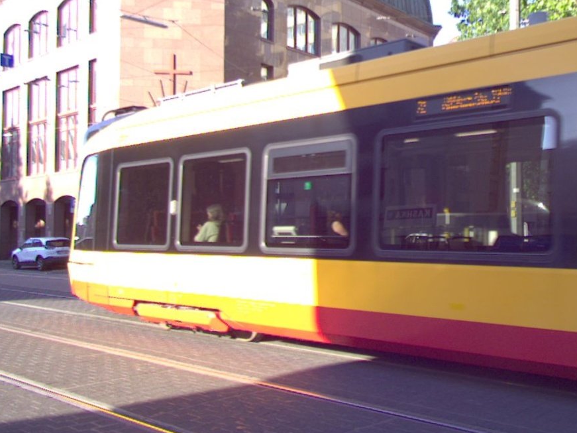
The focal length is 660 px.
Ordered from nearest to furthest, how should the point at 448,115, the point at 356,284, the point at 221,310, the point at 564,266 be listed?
the point at 564,266 → the point at 448,115 → the point at 356,284 → the point at 221,310

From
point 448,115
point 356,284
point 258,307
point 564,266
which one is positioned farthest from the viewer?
point 258,307

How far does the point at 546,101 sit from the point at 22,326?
8.69m

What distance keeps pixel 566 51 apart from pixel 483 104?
90 centimetres

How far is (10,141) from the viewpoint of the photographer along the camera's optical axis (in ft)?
143

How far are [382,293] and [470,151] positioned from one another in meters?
1.80

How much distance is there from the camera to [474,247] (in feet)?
18.9

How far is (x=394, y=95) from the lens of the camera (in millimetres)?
6648

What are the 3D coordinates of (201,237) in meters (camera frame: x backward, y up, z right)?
(-8.98, -0.26, -1.11)

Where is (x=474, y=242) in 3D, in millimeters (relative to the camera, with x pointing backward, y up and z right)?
(-5905, -234, 1716)

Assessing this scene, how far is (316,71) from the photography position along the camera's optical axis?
751 centimetres

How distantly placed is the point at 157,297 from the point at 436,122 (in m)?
5.14

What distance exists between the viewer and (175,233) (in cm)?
1057

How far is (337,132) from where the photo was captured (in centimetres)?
736

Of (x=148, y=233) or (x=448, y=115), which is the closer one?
(x=448, y=115)

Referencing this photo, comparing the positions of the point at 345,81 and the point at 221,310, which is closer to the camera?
the point at 345,81

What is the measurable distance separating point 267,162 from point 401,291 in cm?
552

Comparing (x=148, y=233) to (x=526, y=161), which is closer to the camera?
(x=526, y=161)

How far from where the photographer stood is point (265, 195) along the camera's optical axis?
1178cm

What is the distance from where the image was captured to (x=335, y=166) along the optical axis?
702cm

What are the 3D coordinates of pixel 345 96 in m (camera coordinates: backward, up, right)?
(-7.13, 1.26, 0.63)

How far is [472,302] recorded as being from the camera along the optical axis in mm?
5811

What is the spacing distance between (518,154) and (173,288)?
4.96 meters
